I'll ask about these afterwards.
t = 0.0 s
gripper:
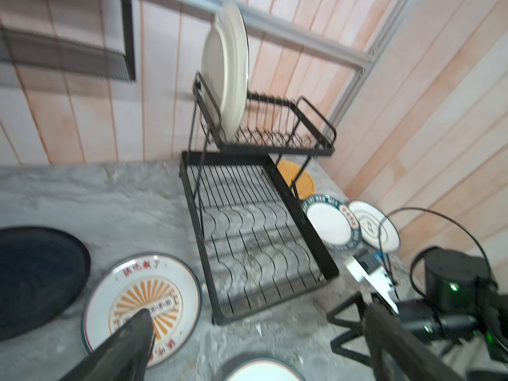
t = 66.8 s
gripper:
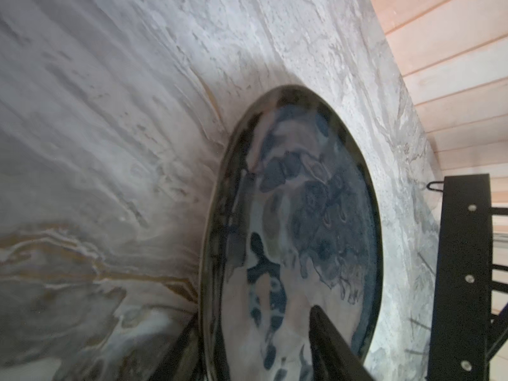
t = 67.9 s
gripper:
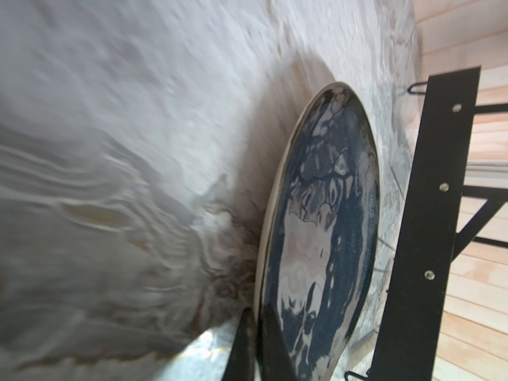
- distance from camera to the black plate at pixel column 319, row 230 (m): 0.13
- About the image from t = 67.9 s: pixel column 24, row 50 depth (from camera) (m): 0.05
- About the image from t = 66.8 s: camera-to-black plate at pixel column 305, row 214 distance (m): 0.13
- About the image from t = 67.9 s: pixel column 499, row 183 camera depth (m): 0.67
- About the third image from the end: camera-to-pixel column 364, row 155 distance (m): 0.82
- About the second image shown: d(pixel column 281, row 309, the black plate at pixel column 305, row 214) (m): 0.05
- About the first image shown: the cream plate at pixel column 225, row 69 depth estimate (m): 0.31
